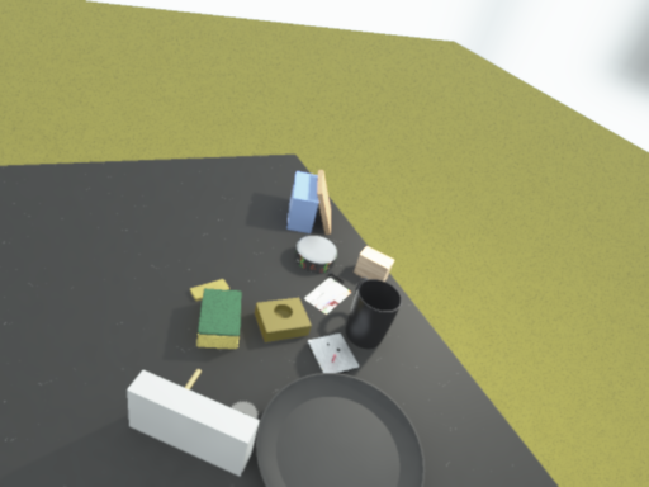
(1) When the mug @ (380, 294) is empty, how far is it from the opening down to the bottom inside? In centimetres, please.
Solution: Approximately 9.3 cm.
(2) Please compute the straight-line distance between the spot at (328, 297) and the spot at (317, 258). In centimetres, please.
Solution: Approximately 8.3 cm.
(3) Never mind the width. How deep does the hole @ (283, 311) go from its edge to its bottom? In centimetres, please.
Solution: Approximately 1.4 cm.
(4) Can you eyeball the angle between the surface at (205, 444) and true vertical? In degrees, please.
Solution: Approximately 0 deg.
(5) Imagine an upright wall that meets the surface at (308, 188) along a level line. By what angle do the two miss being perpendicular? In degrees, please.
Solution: Approximately 0 deg.
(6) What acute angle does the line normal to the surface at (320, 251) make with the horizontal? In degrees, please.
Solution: Approximately 90 deg.
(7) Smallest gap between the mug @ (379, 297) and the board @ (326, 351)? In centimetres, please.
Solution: Approximately 1.3 cm.
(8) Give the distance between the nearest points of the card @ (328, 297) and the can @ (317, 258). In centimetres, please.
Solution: Approximately 1.6 cm.
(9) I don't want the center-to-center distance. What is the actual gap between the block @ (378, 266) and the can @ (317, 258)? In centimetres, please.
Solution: Approximately 4.3 cm.
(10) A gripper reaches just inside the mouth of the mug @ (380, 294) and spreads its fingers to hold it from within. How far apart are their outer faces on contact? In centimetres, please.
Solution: Approximately 7.5 cm.
